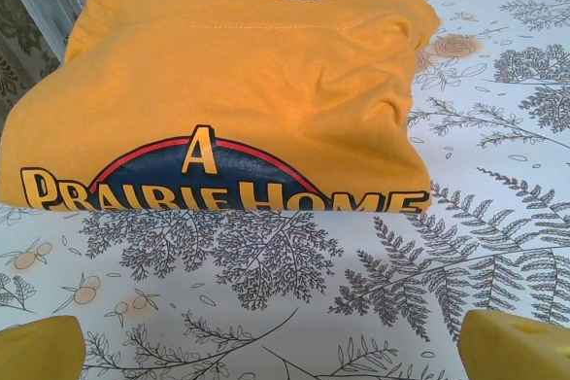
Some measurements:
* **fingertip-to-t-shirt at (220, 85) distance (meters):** 0.126
